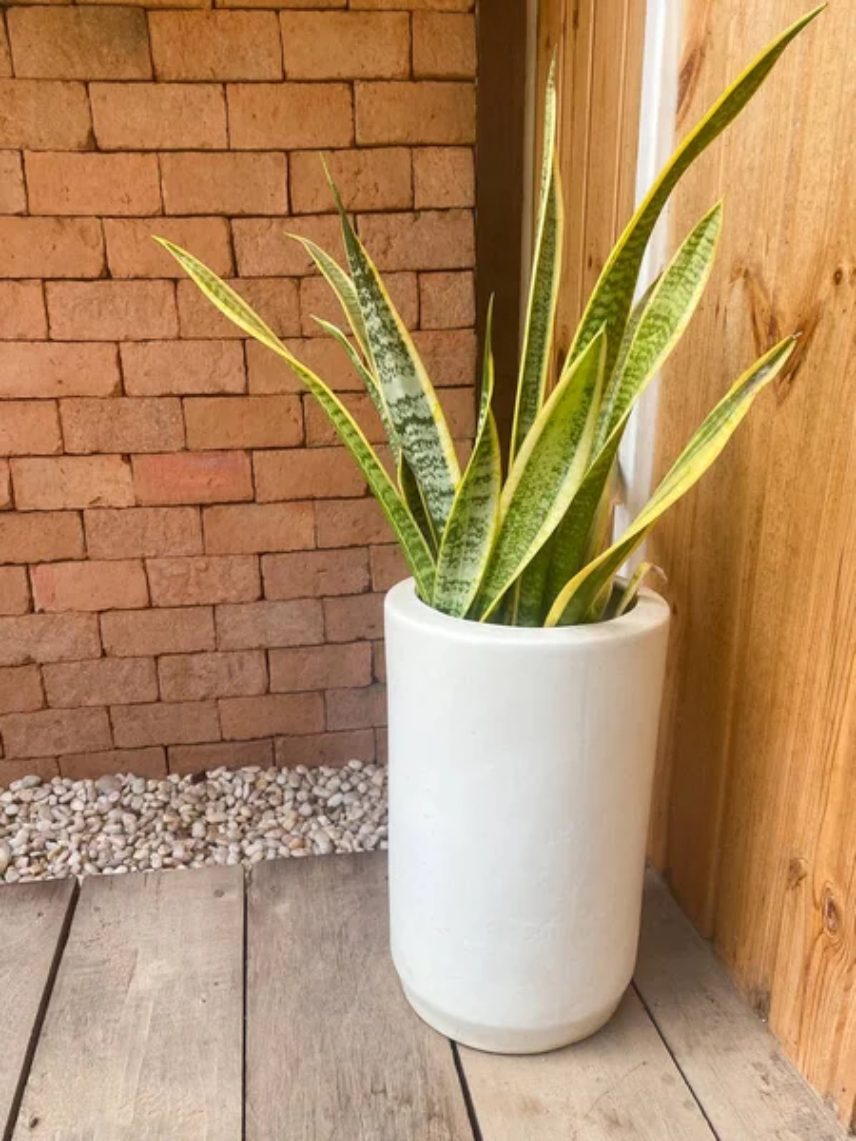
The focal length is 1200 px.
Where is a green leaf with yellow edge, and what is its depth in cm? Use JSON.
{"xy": [541, 284], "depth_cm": 139.0}
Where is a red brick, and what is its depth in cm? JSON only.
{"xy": [92, 183], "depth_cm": 182.4}
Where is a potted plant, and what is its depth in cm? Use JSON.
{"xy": [527, 618], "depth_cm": 138.0}
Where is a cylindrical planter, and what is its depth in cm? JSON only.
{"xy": [520, 816], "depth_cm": 133.8}
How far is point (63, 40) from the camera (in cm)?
176.5
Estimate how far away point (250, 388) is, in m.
1.94
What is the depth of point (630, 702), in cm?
133.4
